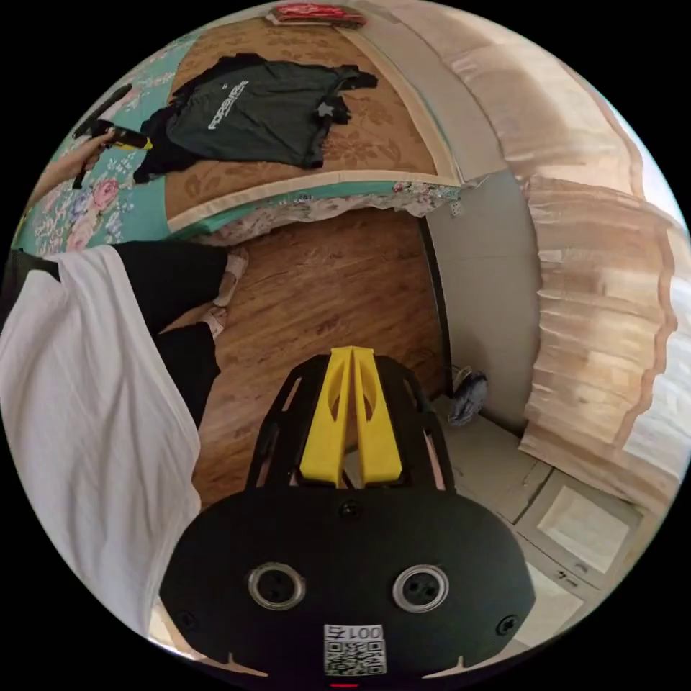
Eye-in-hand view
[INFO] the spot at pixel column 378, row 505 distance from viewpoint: 4.5 centimetres
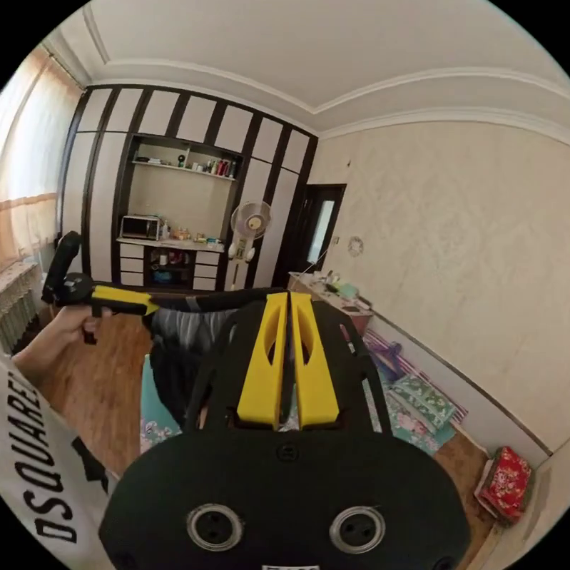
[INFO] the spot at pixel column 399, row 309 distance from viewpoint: 186.2 centimetres
